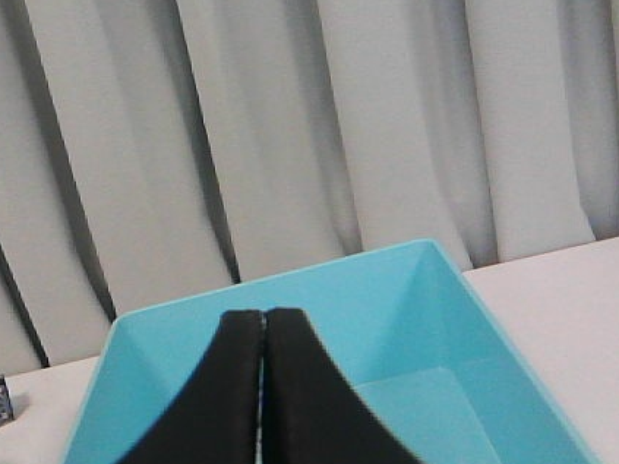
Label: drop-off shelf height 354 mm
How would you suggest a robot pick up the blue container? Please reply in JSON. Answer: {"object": "blue container", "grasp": "pinch one of the thin side walls at the rim", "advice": "lift slowly and keep it level"}
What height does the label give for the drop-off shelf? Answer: 354 mm
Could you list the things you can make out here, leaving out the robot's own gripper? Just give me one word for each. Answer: Bin, curtain, table
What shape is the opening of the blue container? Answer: Rectangular, with rounded corners
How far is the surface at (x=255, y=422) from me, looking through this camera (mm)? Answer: 86 mm
